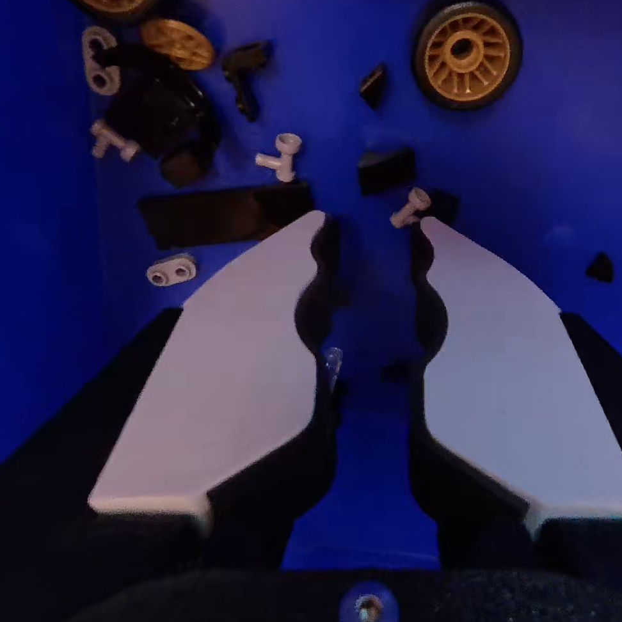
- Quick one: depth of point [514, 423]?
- 72 millimetres.
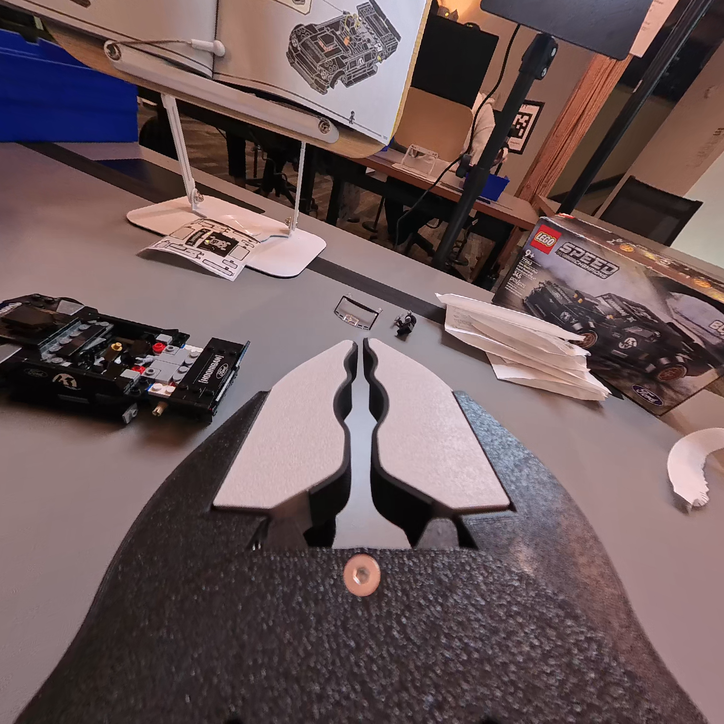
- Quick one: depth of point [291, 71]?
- 278 millimetres.
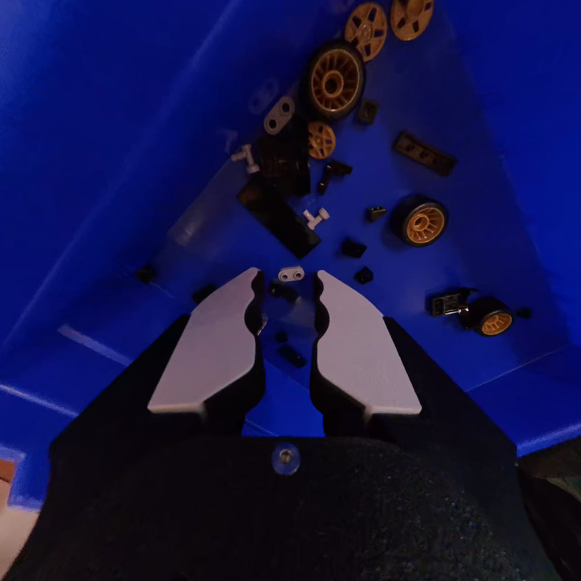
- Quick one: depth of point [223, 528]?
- 40 millimetres.
